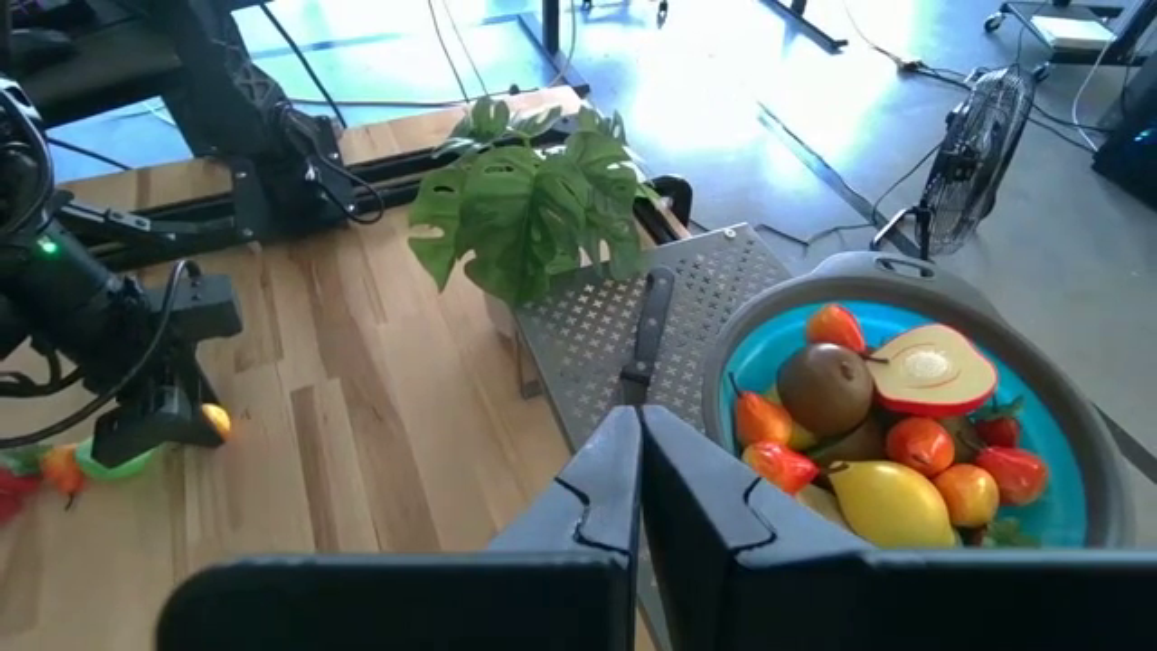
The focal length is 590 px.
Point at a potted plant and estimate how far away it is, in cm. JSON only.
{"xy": [519, 207], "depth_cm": 39.9}
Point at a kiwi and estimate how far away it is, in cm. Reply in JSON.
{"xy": [825, 386], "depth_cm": 30.9}
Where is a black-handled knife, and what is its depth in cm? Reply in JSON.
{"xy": [637, 371], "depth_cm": 38.6}
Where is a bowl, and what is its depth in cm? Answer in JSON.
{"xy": [901, 295], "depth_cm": 34.6}
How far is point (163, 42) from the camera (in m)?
0.781
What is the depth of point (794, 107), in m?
2.491
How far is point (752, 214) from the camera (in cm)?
203.7
